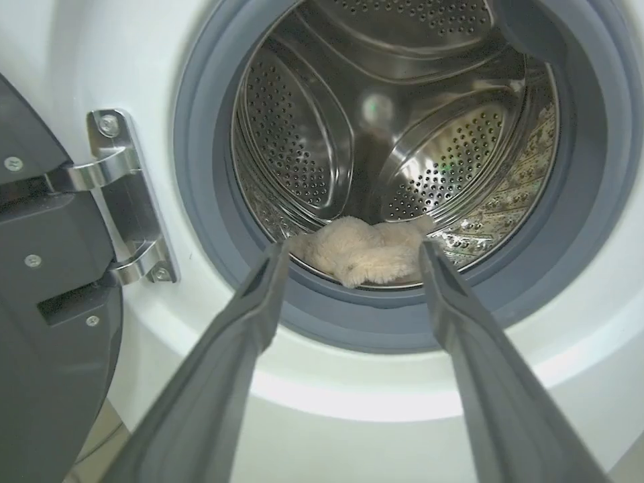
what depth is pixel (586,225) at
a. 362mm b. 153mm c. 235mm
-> c
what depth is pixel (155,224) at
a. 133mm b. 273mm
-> b
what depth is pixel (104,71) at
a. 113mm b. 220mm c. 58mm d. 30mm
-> b
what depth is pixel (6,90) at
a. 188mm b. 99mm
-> a
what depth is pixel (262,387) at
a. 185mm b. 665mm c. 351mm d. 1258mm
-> c
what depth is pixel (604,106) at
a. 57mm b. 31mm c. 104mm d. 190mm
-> d
